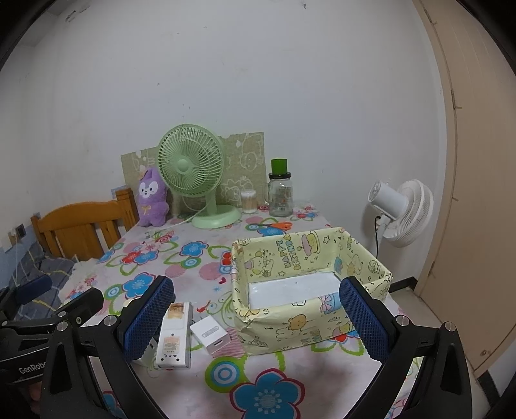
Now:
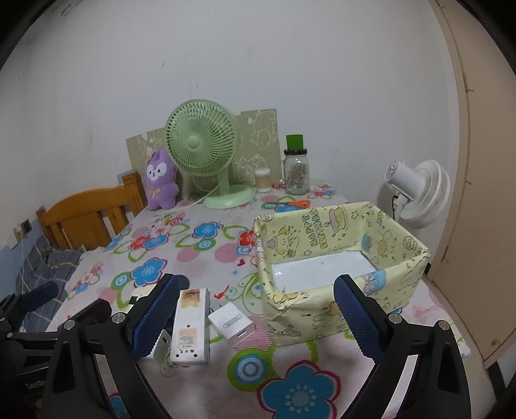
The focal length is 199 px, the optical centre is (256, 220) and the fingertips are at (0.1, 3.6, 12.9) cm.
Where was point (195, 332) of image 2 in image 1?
[178, 340]
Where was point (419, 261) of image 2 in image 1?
[379, 284]
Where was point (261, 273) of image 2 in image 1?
[233, 292]
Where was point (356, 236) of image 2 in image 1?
[329, 258]
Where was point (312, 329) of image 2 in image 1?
[277, 341]
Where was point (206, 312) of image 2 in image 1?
[188, 323]
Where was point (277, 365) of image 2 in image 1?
[248, 371]
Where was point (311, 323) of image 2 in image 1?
[274, 336]
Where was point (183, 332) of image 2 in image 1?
[167, 339]
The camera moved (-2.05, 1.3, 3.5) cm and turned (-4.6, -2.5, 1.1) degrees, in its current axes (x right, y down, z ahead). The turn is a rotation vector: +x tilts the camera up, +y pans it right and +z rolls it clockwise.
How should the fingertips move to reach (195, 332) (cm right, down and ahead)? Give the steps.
Match in image 1: (178, 340)
Lens distortion: too large to triangulate
Estimated depth ≈ 20.8 cm
Right of the camera ≈ -7.4 cm
Down from the camera ≈ 13.7 cm
Offset = (right, down, depth) - fingertips = (-7.4, 13.7, 20.8) - (0.1, 3.6, 12.9) = (-7.5, 10.1, 7.9) cm
Between the fingers? no
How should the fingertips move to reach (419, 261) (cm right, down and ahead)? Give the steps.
Match in image 1: (379, 284)
Lens distortion: too large to triangulate
Estimated depth ≈ 15.6 cm
Right of the camera ≈ 17.4 cm
Down from the camera ≈ 4.3 cm
Offset = (right, down, depth) - fingertips = (17.4, 4.3, 15.6) - (0.1, 3.6, 12.9) = (17.3, 0.7, 2.7) cm
Between the fingers? no
